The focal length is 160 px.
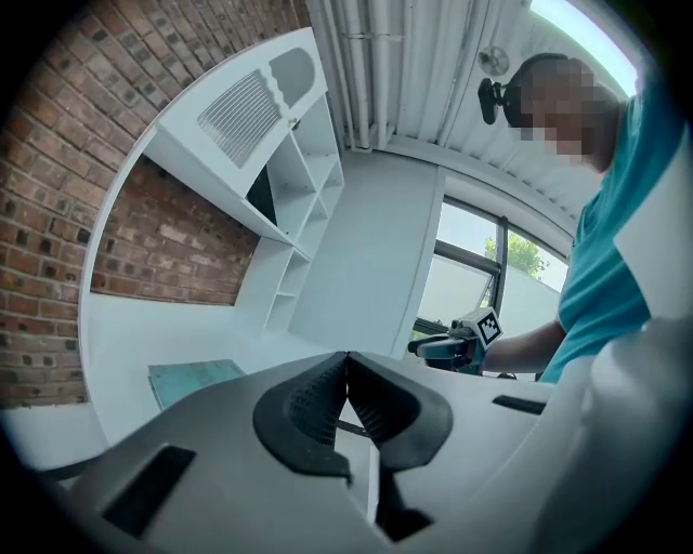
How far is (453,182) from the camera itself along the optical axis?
56.30 inches

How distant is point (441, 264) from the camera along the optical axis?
1.613 m

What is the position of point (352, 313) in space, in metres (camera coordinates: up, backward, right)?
(-0.304, -1.273, 0.059)

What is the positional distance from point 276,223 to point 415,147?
1.629 metres

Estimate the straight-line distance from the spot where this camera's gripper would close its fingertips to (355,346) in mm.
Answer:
1226

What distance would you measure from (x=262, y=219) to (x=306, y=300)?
900 mm

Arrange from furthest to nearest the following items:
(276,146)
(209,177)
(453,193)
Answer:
(453,193), (276,146), (209,177)

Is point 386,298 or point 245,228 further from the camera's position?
point 386,298

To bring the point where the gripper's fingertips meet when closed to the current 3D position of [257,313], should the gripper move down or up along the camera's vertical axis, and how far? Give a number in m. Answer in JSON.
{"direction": "down", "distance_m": 0.141}

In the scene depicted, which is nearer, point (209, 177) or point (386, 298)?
point (209, 177)

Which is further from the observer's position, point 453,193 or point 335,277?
point 453,193

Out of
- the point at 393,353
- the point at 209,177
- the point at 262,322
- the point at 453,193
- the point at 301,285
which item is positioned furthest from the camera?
the point at 453,193

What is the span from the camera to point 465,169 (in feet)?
4.233

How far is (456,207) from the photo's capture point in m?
1.654

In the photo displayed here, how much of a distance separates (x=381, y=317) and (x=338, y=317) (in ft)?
1.120

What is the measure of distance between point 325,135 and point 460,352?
109.1 centimetres

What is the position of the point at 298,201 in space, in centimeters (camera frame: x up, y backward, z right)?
(39.2, -81.8, -24.9)

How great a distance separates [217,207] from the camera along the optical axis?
23.20 inches

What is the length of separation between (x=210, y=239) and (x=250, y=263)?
244 mm

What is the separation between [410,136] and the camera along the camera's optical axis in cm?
140.0

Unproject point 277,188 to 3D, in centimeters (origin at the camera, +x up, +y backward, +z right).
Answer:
(48.8, -82.8, -37.9)

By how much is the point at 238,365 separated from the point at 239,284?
0.568m

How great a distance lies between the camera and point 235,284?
851 millimetres

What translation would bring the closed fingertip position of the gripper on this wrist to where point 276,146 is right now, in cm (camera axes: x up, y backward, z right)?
(46.9, -31.7, -22.8)

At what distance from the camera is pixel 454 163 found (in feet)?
4.252

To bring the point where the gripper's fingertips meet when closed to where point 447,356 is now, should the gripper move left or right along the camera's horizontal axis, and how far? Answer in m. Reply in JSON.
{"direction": "right", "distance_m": 0.187}

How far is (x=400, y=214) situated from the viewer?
1.387 metres
